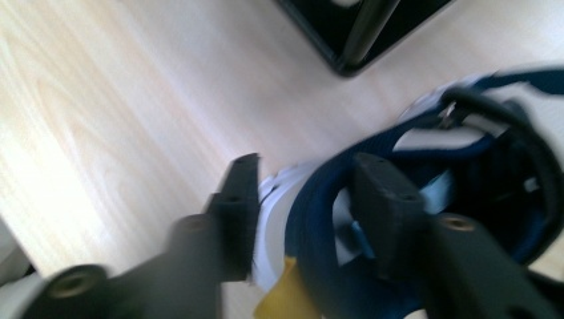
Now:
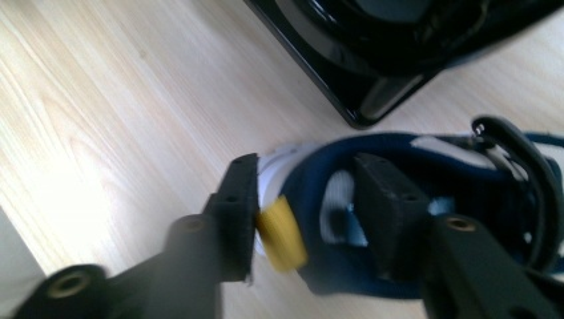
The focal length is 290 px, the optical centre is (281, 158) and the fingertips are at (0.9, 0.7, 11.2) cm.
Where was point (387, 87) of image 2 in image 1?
[370, 20]
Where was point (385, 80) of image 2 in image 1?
[368, 8]
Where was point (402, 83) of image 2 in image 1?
[384, 13]
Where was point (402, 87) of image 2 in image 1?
[384, 18]
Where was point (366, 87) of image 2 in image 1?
[350, 22]
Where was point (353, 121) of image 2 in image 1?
[338, 68]
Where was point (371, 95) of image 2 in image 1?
[354, 33]
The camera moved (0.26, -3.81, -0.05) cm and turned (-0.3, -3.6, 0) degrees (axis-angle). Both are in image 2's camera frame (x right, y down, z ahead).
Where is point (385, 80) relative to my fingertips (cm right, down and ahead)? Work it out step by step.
Same point in image 1: (368, 8)
Lens distortion: small
Without the rotation = (368, 8) rotated by (0.3, 3.6, 0) degrees = (389, 3)
Disparity in y = 3 - 80 = -77 px
Pixels from centre = 3 - 158 = -155 px
Depth = (focal length * move down - pixels from centre * move ahead) / disparity = (290 * (-3.81) - (-155) * (-0.05)) / (-77) = (-1104.9 - 7.75) / (-77) = -1112.65 / (-77) = 14.5 cm
Right of the camera = (x - centre x) * depth / focal length = (385 - 281) * 14.5 / 290 = 5.2 cm
Down from the camera = (y - centre y) * depth / focal length = (80 - 158) * 14.5 / 290 = -3.9 cm
Offset = (right, down, depth) - fingertips = (5.2, -3.9, 14.5) - (0.9, 0.7, 11.2) = (4.3, -4.6, 3.3) cm
Between the fingers? no
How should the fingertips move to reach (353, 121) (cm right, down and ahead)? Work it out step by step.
Same point in image 1: (338, 68)
Lens distortion: small
Without the rotation = (338, 68) rotated by (0.3, 3.6, 0) degrees = (357, 65)
Disparity in y = 65 - 121 = -56 px
Pixels from centre = 65 - 158 = -93 px
Depth = (focal length * move down - pixels from centre * move ahead) / disparity = (290 * (-3.81) - (-93) * (-0.05)) / (-56) = (-1104.9 - 4.65) / (-56) = -1109.55 / (-56) = 19.8 cm
Right of the camera = (x - centre x) * depth / focal length = (353 - 281) * 19.8 / 290 = 4.9 cm
Down from the camera = (y - centre y) * depth / focal length = (121 - 158) * 19.8 / 290 = -2.5 cm
Offset = (right, down, depth) - fingertips = (4.9, -2.5, 19.8) - (0.9, 0.7, 11.2) = (4.0, -3.2, 8.6) cm
Between the fingers? no
